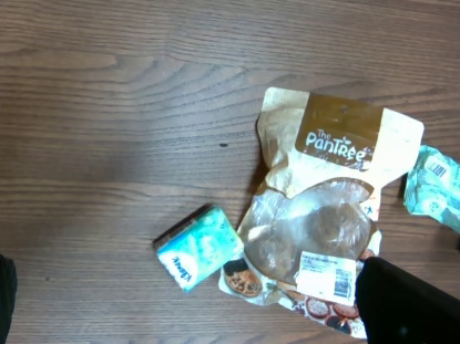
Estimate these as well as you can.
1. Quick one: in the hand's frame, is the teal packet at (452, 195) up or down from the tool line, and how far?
Down by 15.3 centimetres.
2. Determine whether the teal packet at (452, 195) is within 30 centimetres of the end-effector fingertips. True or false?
False.
